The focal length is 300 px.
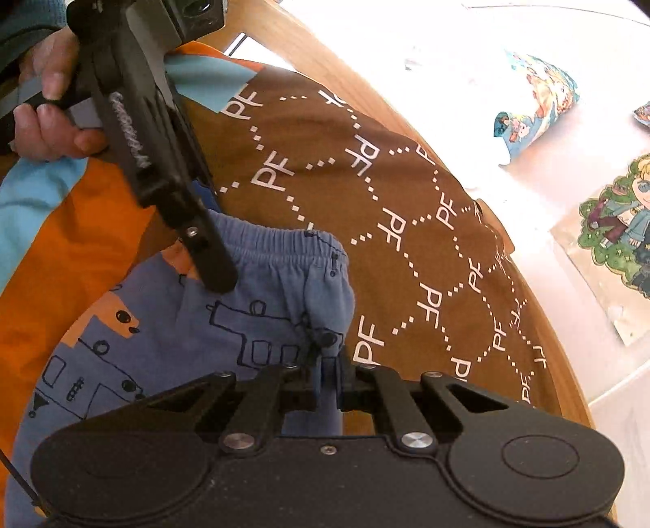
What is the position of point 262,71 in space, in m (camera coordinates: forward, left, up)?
(0.201, 0.053, 0.167)

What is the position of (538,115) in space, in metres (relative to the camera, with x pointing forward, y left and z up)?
(0.414, -0.401, 0.309)

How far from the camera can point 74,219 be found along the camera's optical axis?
0.451ft

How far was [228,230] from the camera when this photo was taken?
0.497 ft

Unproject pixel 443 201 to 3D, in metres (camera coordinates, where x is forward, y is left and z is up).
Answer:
(0.284, -0.116, 0.076)

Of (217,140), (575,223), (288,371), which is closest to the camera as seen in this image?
(288,371)

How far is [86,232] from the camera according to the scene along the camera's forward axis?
14.4cm

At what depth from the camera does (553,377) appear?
0.289 m

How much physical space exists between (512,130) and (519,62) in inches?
6.46

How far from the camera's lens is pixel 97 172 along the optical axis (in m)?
0.147

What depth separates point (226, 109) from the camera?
190 millimetres

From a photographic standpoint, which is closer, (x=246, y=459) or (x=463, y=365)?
(x=246, y=459)

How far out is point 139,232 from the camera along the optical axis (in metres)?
0.168

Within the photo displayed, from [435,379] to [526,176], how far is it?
667mm

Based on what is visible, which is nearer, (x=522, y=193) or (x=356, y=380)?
(x=356, y=380)

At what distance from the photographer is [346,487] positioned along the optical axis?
43 mm

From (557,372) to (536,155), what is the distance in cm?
50.7

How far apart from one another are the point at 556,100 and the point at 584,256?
1.085ft

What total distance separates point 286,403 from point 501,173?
72.9 centimetres

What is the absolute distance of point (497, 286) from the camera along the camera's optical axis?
0.303 meters

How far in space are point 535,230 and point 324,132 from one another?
1.562 feet

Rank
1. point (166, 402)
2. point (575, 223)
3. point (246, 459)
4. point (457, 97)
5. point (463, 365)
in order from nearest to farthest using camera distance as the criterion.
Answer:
point (246, 459), point (166, 402), point (463, 365), point (575, 223), point (457, 97)

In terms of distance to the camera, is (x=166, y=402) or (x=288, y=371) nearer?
(x=166, y=402)
